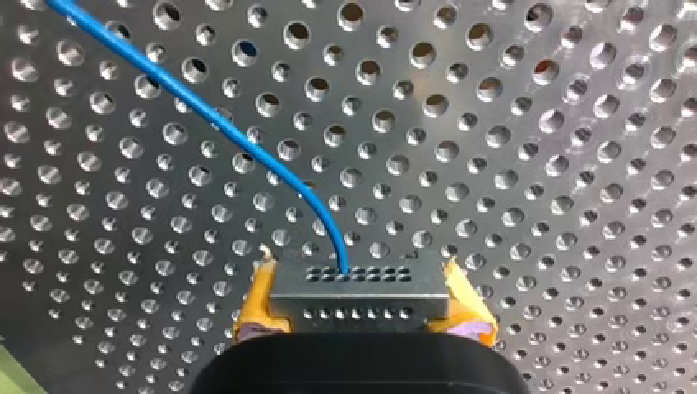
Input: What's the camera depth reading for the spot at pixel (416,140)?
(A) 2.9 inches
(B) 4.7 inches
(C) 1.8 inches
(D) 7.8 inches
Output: (D) 7.8 inches
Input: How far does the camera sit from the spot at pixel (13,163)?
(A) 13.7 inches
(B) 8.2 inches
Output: (B) 8.2 inches
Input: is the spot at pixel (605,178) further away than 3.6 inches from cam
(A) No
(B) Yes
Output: (B) Yes
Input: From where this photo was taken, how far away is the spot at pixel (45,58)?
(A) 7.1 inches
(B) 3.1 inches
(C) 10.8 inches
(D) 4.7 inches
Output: (A) 7.1 inches
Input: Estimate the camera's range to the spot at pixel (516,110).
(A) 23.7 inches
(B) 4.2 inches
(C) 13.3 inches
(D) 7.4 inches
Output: (D) 7.4 inches
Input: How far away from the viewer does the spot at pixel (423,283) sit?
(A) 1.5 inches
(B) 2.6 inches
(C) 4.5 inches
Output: (C) 4.5 inches
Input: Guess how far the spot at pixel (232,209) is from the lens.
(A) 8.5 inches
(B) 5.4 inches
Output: (A) 8.5 inches
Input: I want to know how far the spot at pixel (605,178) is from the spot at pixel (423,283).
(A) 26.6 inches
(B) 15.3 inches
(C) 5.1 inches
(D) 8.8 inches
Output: (C) 5.1 inches
